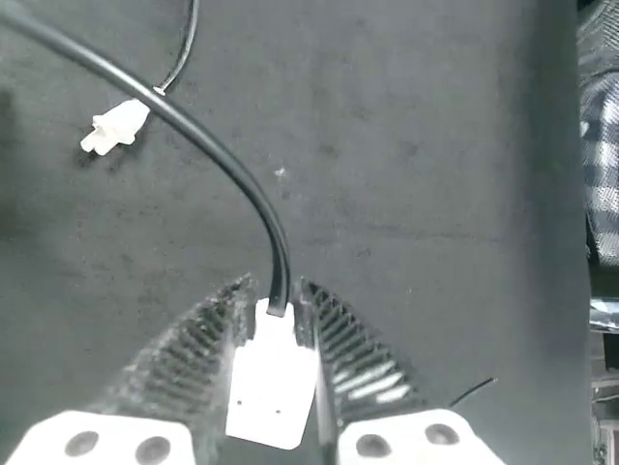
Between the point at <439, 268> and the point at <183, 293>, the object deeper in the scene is the point at <439, 268>.
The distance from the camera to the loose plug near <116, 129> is 25 centimeters.
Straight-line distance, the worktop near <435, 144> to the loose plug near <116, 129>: 23 centimeters.
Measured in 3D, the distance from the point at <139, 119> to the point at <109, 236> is 7 centimeters.
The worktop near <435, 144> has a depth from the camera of 35 centimeters.
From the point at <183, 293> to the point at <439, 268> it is 20 centimeters.
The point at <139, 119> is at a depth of 26 centimeters.
